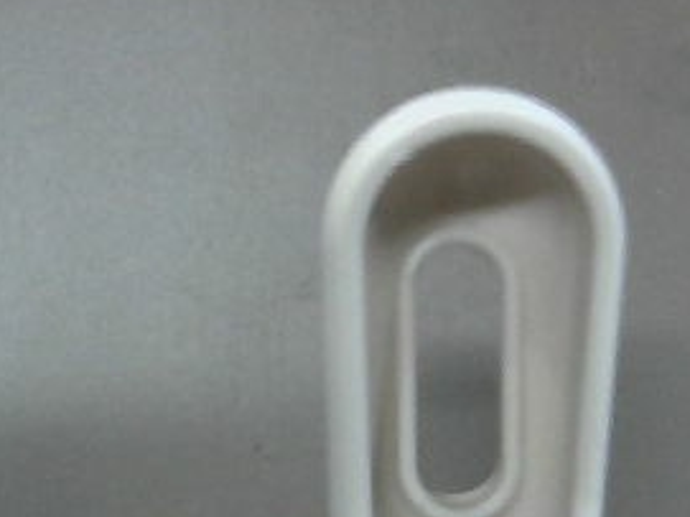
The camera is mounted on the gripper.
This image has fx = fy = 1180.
Estimate depth: the spot at (653, 487).
(A) 22.2 cm
(B) 11.8 cm
A
Depth of the spot at (207, 240) from the viewer?
(A) 13.1 cm
(B) 40.2 cm
(C) 22.9 cm
C
Is the spot at (126, 457) farther from the camera than the spot at (347, 210)?
(A) No
(B) Yes
B
Could you check which is nearer to the camera, the spot at (510, 515) or the spot at (6, 365)?
(A) the spot at (6, 365)
(B) the spot at (510, 515)
B
Has the spot at (518, 159) got more than 10 cm of space between it and the camera?
(A) No
(B) Yes
B
